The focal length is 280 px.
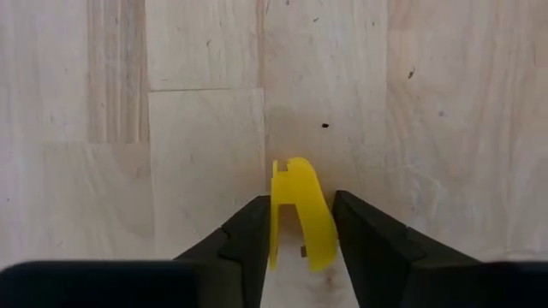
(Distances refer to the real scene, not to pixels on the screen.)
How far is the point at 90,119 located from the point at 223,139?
5.2cm

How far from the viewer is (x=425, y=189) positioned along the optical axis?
97mm

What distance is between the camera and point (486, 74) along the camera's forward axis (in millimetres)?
92

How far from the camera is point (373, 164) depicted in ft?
0.32

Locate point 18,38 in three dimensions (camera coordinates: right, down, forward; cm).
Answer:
(-9.6, -4.4, 10.3)

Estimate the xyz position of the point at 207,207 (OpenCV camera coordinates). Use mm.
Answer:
(-25, 19, 104)

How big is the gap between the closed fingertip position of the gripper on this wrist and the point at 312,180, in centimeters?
1.8

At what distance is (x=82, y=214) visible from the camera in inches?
4.23

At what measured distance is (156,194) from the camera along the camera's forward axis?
0.343 ft

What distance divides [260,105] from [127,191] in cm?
6.1

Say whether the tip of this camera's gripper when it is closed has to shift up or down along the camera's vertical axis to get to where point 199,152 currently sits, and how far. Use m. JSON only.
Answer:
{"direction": "up", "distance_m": 0.020}

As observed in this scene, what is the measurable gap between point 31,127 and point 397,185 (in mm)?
140

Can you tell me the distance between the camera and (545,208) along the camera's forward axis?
0.311ft

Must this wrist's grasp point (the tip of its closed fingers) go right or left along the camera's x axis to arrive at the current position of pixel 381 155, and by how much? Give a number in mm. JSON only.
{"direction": "right", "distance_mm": 27}

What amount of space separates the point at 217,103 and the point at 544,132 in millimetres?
113

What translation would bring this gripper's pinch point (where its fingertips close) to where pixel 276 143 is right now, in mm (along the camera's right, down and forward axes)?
(-10, -23, -10)

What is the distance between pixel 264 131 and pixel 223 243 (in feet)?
0.15

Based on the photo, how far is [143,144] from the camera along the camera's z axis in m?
0.10

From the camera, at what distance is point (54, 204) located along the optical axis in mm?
108

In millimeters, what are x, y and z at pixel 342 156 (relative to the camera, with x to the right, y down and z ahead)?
(24, 0, 98)

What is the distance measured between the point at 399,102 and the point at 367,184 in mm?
31

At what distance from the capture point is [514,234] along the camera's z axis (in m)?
0.10
